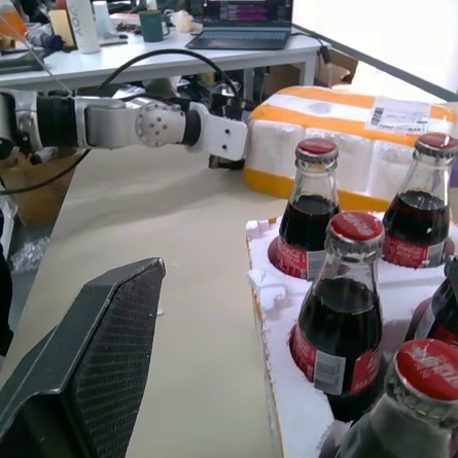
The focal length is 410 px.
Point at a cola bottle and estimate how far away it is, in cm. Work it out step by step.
Pixel: (313, 203)
Opposite edges: (297, 276), (326, 139)
Apparent span = sqrt((326 - 297)^2 + (276 - 139)^2) = 140 px
Actual span: about 9.8 cm
Depth = focal length * actual span / apparent span = 410 * 9.8 / 140 = 28.7 cm
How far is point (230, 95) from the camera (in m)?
0.56
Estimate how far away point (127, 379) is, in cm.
7.5
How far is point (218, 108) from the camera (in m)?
0.55
